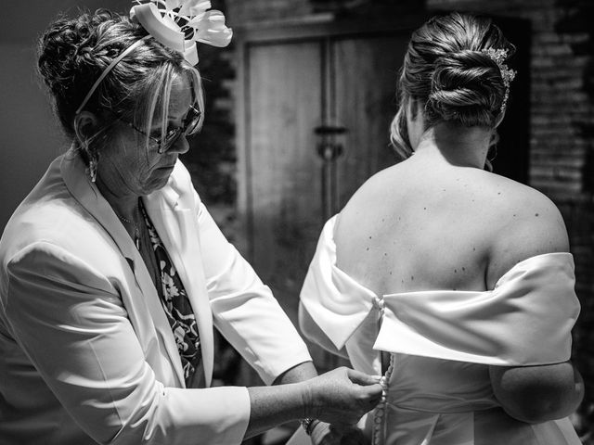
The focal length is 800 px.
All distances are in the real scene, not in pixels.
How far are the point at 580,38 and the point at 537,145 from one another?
1.74 feet

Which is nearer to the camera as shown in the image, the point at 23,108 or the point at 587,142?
the point at 23,108

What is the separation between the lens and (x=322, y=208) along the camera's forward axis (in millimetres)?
4125

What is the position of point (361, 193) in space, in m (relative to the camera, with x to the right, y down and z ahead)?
(0.14, -0.07, 1.79)

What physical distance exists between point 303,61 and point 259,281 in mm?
2230

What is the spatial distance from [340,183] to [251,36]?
96 cm

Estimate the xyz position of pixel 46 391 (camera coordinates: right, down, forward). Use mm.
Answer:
(-521, 353, 1663)

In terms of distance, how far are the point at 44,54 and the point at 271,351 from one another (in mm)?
845

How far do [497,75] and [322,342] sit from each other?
0.74 meters

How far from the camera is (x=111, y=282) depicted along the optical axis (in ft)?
5.10

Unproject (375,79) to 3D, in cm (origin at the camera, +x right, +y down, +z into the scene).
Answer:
(37, -67, 374)

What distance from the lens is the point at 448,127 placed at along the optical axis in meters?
1.64

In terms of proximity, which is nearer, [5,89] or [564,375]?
[564,375]

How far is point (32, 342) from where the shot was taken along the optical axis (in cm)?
149

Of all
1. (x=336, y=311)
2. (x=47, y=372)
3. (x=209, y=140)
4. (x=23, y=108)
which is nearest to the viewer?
(x=47, y=372)

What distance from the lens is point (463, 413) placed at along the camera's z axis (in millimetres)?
1606

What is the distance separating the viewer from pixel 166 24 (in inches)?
63.2

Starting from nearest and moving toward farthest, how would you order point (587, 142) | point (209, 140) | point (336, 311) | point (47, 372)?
point (47, 372)
point (336, 311)
point (587, 142)
point (209, 140)

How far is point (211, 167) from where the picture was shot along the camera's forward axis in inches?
211

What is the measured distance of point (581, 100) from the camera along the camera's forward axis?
377 centimetres

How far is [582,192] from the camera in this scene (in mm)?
3814

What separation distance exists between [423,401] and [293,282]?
2756 mm

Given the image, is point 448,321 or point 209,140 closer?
point 448,321
